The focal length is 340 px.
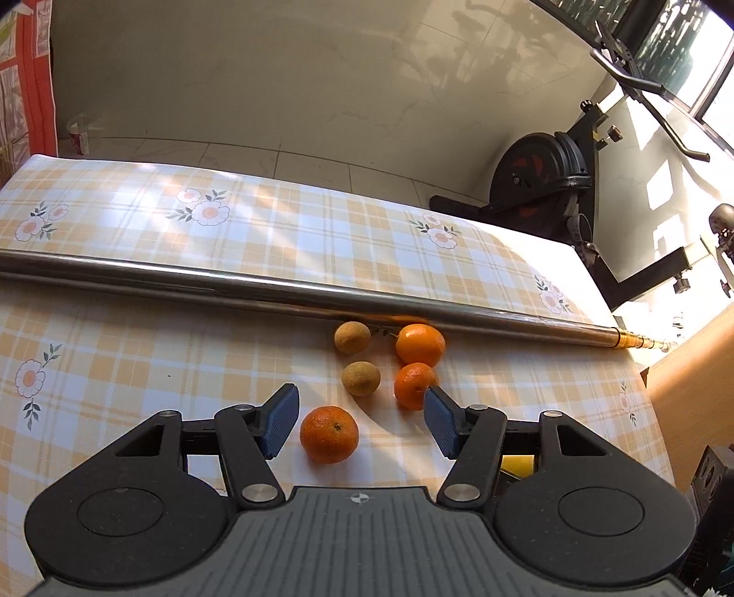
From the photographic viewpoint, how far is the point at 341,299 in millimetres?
264

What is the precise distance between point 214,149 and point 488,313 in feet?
4.37

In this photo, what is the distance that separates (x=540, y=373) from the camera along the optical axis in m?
0.33

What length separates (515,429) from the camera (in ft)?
0.30

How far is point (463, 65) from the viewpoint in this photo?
1.02 m

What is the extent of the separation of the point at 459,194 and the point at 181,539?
5.453 ft

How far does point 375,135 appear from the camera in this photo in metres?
1.27

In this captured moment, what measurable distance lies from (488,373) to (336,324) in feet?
0.48

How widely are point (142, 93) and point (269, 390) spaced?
1.41 meters

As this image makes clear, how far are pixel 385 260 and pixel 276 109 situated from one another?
44.35 inches

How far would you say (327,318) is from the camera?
269 mm

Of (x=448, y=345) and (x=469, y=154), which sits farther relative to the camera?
(x=469, y=154)

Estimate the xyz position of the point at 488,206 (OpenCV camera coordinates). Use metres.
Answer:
(0.500, -0.421, 1.271)

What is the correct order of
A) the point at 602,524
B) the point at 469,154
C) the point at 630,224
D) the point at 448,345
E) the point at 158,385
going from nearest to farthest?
the point at 602,524 < the point at 158,385 < the point at 448,345 < the point at 630,224 < the point at 469,154

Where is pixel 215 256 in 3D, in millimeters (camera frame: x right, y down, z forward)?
(-130, -48, 281)

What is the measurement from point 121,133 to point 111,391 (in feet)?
4.82

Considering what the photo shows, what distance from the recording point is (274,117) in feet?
3.80

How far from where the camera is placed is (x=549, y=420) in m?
0.09

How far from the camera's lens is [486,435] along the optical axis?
8.4 centimetres

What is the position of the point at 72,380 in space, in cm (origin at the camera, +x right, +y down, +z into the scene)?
(-20.8, 4.9, 17.6)

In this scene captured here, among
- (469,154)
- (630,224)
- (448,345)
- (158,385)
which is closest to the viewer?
(158,385)

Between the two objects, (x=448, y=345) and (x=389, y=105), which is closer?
(x=448, y=345)

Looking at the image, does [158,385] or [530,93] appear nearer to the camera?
[158,385]
